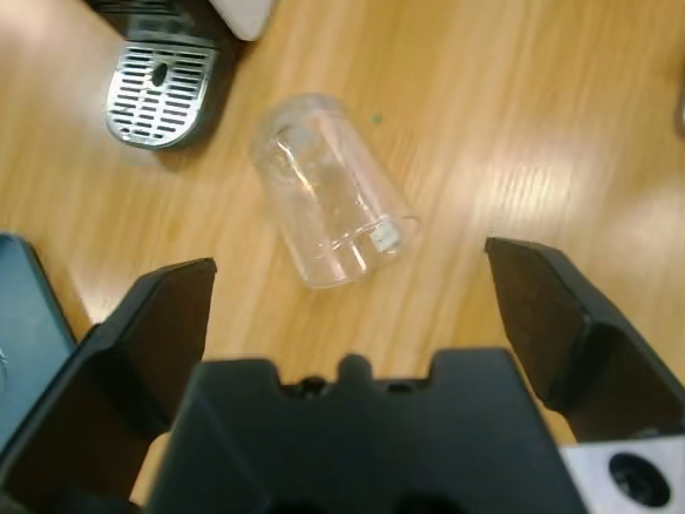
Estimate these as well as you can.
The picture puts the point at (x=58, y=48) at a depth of 337 mm.
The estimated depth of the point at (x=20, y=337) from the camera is 290 mm.
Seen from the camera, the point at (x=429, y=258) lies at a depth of 213 mm.
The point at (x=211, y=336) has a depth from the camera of 246 mm.
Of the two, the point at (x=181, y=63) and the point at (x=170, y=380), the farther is the point at (x=181, y=63).
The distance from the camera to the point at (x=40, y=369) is 279 mm.
